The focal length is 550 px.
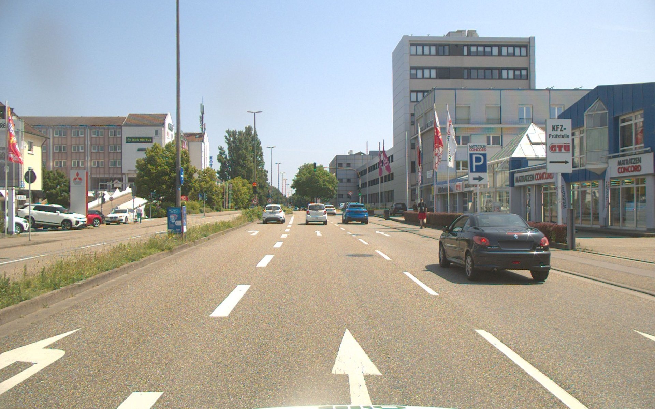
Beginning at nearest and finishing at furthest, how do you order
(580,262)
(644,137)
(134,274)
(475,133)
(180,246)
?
(134,274) < (580,262) < (180,246) < (644,137) < (475,133)

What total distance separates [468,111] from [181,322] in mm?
60575

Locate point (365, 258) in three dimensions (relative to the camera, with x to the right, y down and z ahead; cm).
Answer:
(93, 157, 1581)

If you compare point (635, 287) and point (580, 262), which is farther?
point (580, 262)

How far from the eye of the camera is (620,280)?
36.7 ft

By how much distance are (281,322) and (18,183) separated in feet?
99.3

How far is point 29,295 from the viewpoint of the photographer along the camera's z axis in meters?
7.91

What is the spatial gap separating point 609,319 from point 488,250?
3.19m

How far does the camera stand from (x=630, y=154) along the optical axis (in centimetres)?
2648

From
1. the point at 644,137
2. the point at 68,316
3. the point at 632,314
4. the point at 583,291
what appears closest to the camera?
the point at 68,316

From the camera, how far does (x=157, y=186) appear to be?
7889 cm

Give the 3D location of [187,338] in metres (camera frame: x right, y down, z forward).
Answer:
(-1.69, 1.52, 6.41)

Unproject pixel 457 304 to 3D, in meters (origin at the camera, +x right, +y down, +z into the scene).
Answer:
(1.97, 1.55, 8.71)

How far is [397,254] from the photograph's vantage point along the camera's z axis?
17108mm

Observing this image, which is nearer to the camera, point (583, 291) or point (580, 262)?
point (583, 291)

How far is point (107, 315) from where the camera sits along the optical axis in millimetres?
7569

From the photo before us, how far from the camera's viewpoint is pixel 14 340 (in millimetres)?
6085

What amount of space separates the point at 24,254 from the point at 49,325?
15.2 metres

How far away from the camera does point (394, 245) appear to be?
2099cm

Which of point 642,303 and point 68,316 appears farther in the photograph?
point 642,303

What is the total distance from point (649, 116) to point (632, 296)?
19038 mm

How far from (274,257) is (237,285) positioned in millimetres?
5478

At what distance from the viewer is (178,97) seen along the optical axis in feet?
62.8
